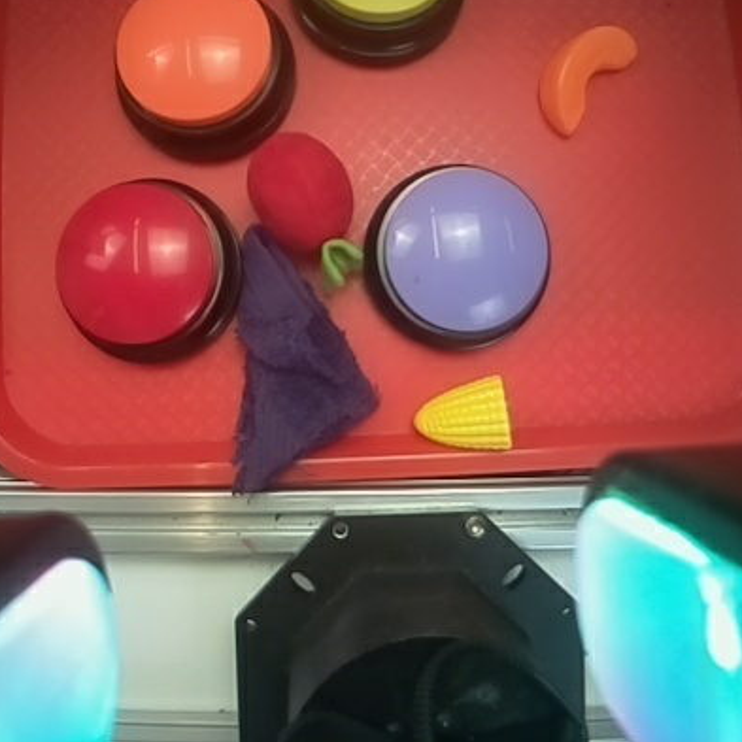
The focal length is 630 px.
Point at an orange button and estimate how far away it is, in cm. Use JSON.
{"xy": [197, 48], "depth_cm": 27.2}
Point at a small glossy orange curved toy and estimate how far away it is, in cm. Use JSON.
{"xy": [603, 48], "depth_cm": 29.7}
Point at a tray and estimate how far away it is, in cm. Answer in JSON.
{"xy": [667, 338], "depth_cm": 30.2}
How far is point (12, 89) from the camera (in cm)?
30.6
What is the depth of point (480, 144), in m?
0.305
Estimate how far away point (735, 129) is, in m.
0.308
